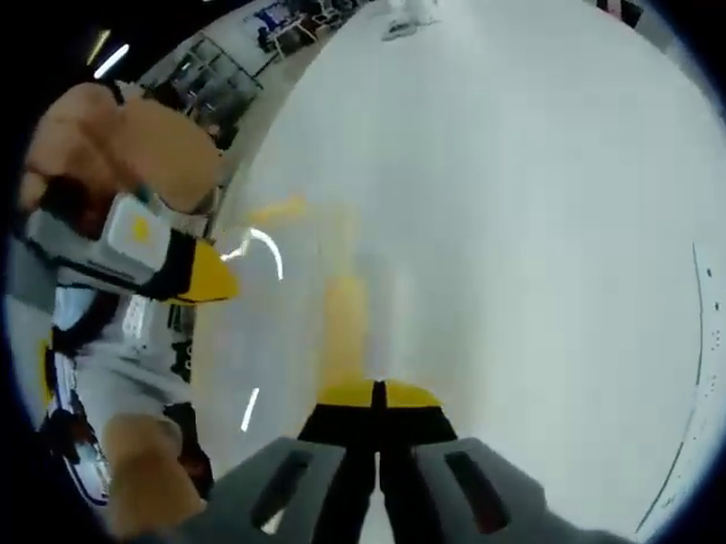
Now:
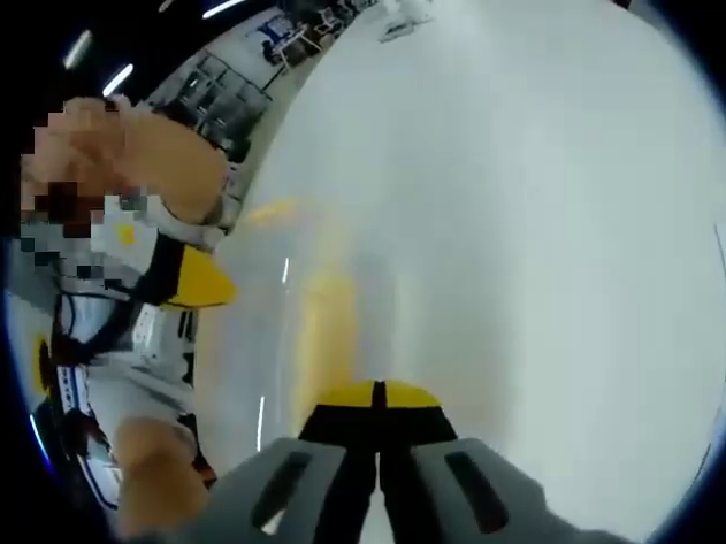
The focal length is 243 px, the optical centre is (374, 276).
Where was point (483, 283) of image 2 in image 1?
[474, 292]
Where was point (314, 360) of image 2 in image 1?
[309, 356]
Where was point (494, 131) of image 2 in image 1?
[493, 147]
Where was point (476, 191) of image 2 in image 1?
[473, 205]
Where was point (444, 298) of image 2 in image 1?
[438, 303]
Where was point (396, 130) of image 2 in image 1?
[397, 136]
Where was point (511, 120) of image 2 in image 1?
[511, 137]
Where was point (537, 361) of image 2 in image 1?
[520, 364]
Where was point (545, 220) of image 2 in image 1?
[535, 237]
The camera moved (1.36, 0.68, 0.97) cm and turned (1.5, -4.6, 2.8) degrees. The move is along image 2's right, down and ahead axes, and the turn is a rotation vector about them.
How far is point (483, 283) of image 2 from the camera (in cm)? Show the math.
In image 1: (474, 292)
Lens distortion: too large to triangulate
Depth ≈ 14.0 cm
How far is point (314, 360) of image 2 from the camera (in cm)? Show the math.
In image 1: (309, 356)
Lens distortion: small
Without the rotation = (309, 356) rotated by (-1.5, 4.6, -2.8) degrees = (333, 364)
Shift in x = 333 − 314 = 19 px
Pixels from centre = 333 − 374 = -41 px
Depth = (focal length × move right − pixels from centre × move ahead) / shift = (243 × 1.36 − (-41) × 0.97) / 19 = (330.48 − (-39.77)) / 19 = 370.25 / 19 = 19.5 cm
